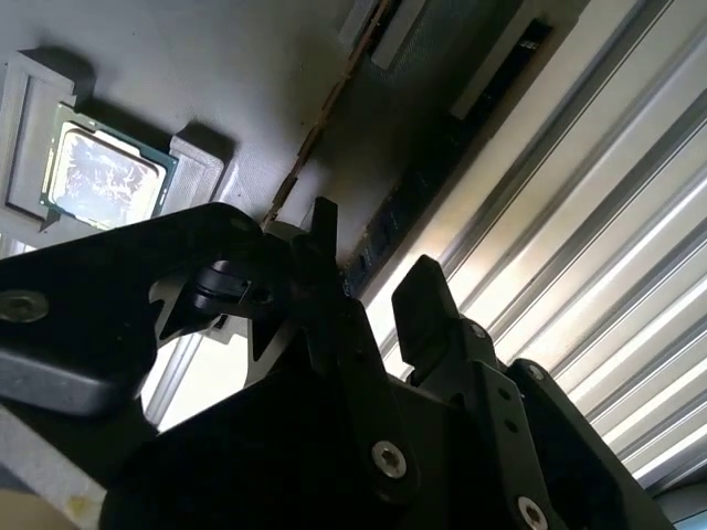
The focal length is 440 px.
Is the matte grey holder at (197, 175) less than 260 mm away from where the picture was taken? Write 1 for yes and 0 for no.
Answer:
1
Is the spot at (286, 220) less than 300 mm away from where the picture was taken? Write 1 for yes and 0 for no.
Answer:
1
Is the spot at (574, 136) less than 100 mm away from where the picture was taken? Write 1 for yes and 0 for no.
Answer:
0
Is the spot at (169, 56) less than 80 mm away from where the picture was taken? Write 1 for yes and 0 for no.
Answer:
0
